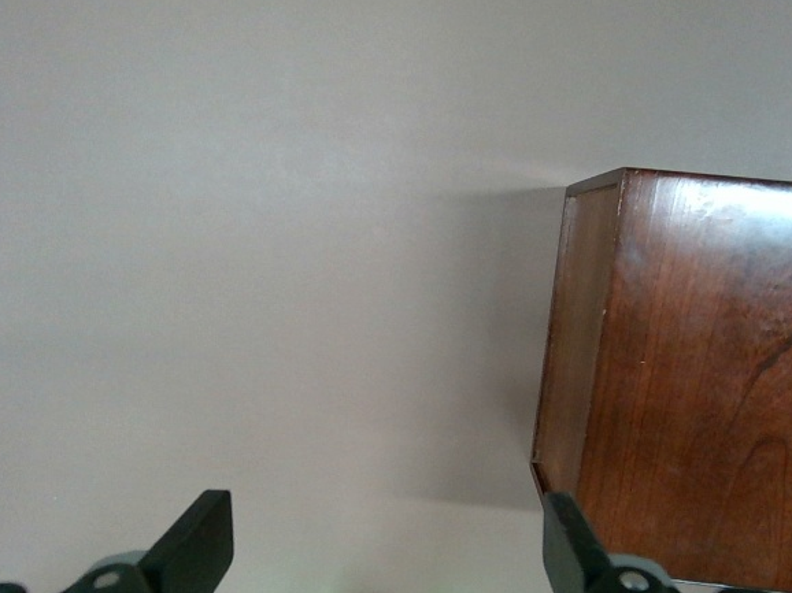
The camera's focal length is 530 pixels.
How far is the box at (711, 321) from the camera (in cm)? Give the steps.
Actual size ≈ 33.6 cm
Opposite edges: (688, 579), (724, 179)
Size in pixels = √((724 − 688)² + (579 − 179)²) = 402 px
Distance from the camera = focal length × actual size / size in pixels = 530 × 33.6 / 402 = 44.3 cm
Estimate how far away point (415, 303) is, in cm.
64.5
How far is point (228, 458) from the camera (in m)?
0.694
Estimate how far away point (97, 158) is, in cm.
63.5
